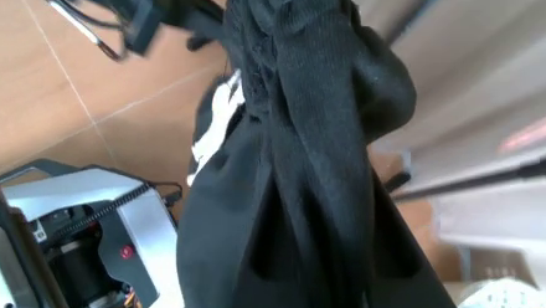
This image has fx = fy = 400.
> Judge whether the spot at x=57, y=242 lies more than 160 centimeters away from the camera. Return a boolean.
False
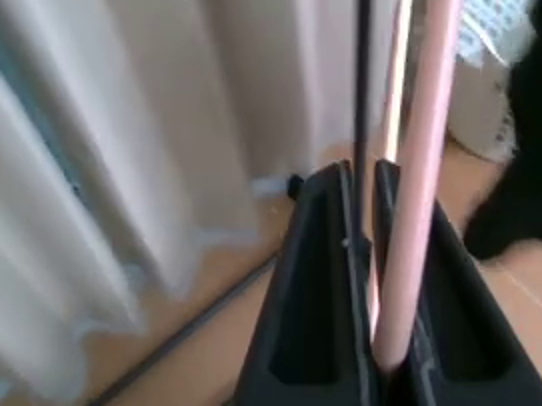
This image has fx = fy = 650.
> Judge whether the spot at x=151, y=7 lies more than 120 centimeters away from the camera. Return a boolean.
False
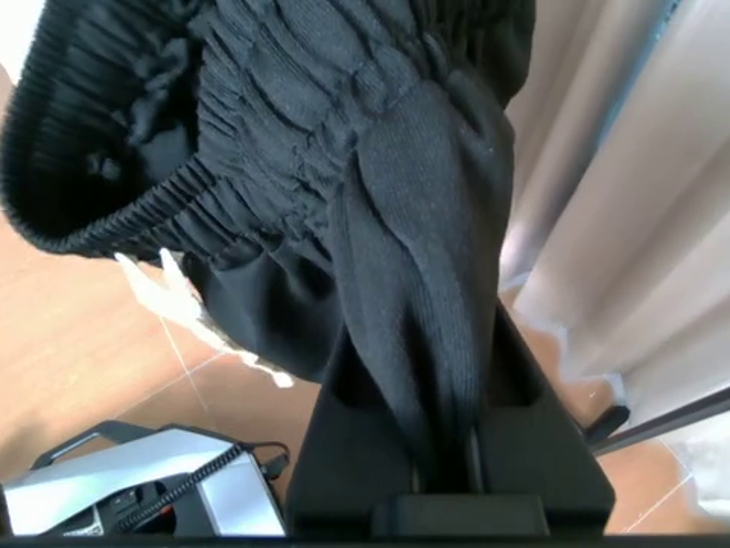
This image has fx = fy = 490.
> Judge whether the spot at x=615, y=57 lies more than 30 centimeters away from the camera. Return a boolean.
True
